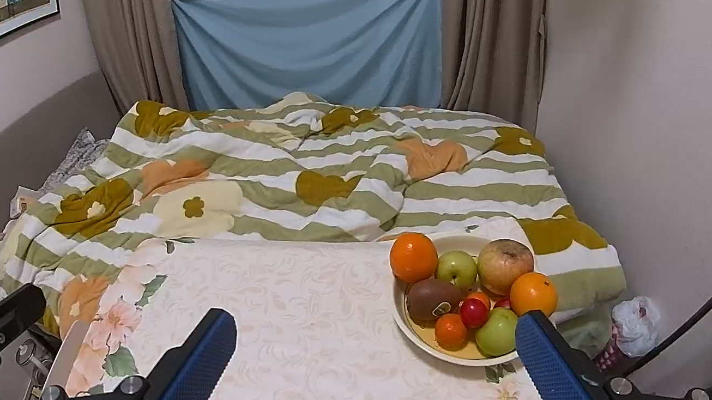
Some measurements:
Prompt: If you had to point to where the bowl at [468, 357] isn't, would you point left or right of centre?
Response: Left

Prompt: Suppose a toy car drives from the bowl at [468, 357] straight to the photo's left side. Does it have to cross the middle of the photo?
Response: Yes

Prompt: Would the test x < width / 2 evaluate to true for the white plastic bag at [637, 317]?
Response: No

